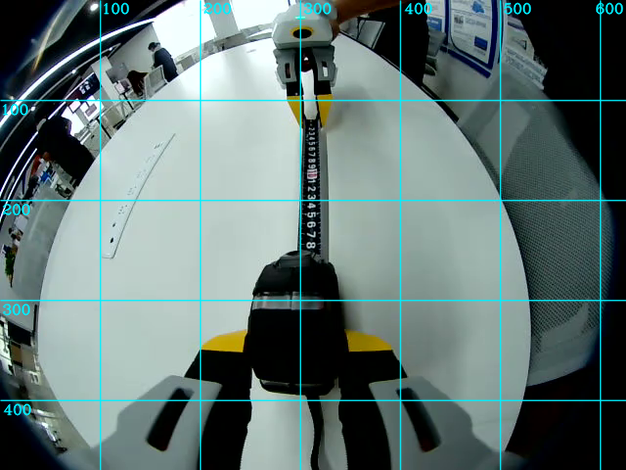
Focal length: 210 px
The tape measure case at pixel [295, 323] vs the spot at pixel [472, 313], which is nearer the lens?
tape measure case at pixel [295, 323]
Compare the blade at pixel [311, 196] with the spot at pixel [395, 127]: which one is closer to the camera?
blade at pixel [311, 196]
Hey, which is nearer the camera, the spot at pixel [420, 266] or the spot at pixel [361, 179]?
spot at pixel [420, 266]
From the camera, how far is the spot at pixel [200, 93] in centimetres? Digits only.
47.1
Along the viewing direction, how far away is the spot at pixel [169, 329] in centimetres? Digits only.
16.7
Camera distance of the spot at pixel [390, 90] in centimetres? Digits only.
33.3
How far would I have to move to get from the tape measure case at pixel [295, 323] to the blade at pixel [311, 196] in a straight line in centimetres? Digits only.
15.7
